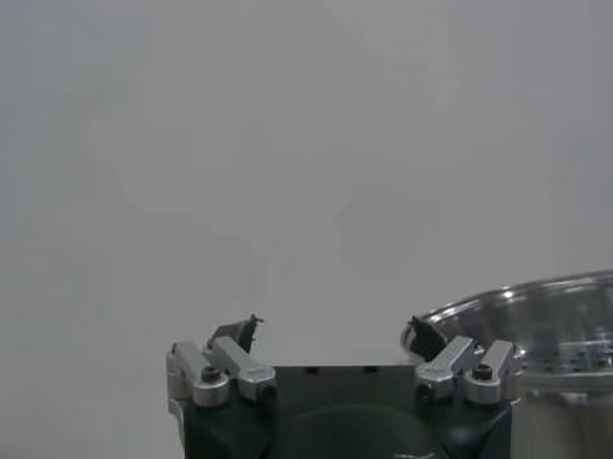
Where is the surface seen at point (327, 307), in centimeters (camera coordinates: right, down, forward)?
(3.2, 11.8, 62.3)

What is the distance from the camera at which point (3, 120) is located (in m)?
0.57

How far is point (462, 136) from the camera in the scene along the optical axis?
2.082 feet

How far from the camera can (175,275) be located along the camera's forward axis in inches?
23.68

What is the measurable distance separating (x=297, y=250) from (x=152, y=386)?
294 mm

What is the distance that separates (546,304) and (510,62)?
1.326 feet

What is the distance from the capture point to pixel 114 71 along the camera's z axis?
575 mm

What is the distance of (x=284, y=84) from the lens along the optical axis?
0.60m

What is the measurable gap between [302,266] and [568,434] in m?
0.44

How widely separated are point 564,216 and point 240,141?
52.7cm

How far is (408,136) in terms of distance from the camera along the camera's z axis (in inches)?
24.66

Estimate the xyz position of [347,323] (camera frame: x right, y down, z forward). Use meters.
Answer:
(0.063, 0.144, 0.627)

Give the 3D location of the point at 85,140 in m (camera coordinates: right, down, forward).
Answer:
(-0.310, -0.125, 0.578)

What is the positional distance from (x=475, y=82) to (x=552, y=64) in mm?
136

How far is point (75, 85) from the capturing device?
0.57 m

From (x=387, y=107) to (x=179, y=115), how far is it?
0.31m

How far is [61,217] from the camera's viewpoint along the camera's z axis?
0.58 m

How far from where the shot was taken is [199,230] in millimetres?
601
